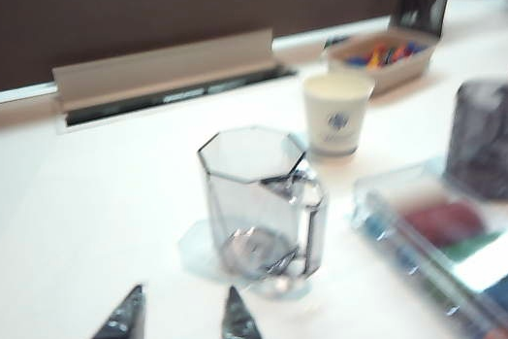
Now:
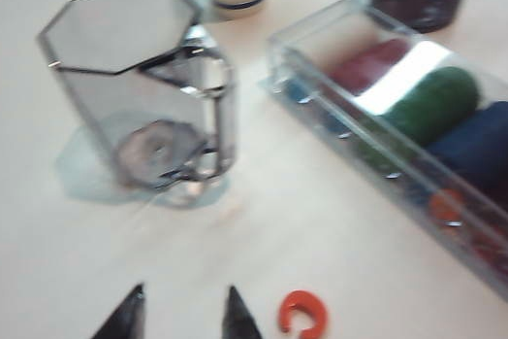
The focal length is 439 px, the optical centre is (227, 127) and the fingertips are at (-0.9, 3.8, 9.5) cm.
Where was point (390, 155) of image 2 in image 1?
[451, 293]
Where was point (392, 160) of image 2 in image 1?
[452, 297]
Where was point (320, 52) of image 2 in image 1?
[397, 201]
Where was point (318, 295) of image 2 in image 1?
out of view
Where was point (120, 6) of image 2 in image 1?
[251, 140]
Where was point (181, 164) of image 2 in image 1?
[275, 263]
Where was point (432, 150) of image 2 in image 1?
[488, 293]
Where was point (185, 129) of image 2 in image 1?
[280, 239]
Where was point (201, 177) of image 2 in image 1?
[289, 276]
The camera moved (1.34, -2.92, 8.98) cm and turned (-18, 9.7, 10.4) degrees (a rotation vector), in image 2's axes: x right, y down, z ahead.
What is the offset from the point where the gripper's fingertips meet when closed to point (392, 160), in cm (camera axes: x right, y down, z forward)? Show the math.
In image 1: (452, 297)
Lens distortion: small
Without the rotation = (452, 297) rotated by (18, -9.7, -10.4) degrees = (368, 114)
Disparity in y = 114 - 160 = -46 px
Pixels from centre = 114 - 127 = -13 px
Depth = (focal length · move down - pixels from centre · move ahead) / disparity = (439 · (-2.92) - (-13) · 8.98) / (-46) = (-1281.88 - (-116.74)) / (-46) = -1165.14 / (-46) = 25.3 cm
Right of the camera = (x - centre x) · depth / focal length = (392 - 227) · 25.3 / 439 = 9.5 cm
Down from the camera = (y - centre y) · depth / focal length = (160 - 127) · 25.3 / 439 = 1.9 cm
From the fingertips = (right, down, depth) - fingertips = (9.5, 1.9, 25.3) - (-0.9, 3.8, 9.5) = (10.4, -1.9, 15.8) cm
Would the fingertips close on that exact spot? no
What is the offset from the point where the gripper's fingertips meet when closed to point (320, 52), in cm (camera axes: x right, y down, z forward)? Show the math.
In image 1: (397, 201)
Lens distortion: small, but the shift is too small to rely on once the turn is undone
Estimated depth ≈ 28.7 cm
Right of the camera = (x - centre x) · depth / focal length = (320 - 227) · 28.7 / 439 = 6.1 cm
Down from the camera = (y - centre y) · depth / focal length = (52 - 127) · 28.7 / 439 = -4.9 cm
From the fingertips = (right, down, depth) - fingertips = (6.1, -4.9, 28.7) - (-0.9, 3.8, 9.5) = (7.0, -8.7, 19.2) cm
Would the fingertips close on that exact spot? no
